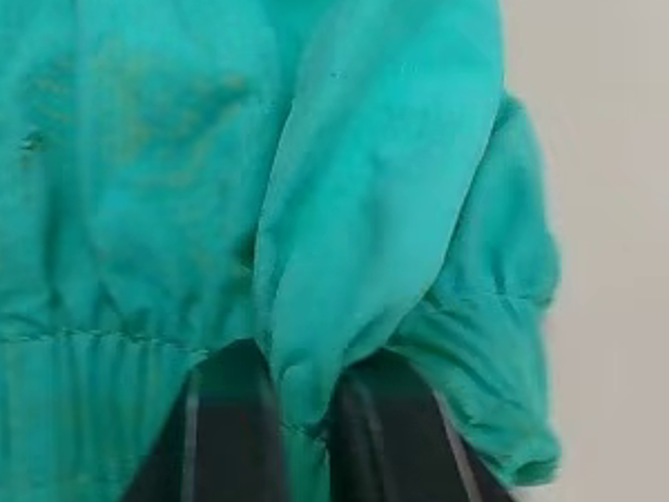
Now find how far the spot at pixel (491, 219) is from the shorts at pixel (85, 121).
51mm

Now find how far the spot at pixel (295, 396) is from the spot at pixel (163, 81).
44mm

Now find how far the spot at pixel (342, 259) is from the spot at pixel (395, 161).
14mm

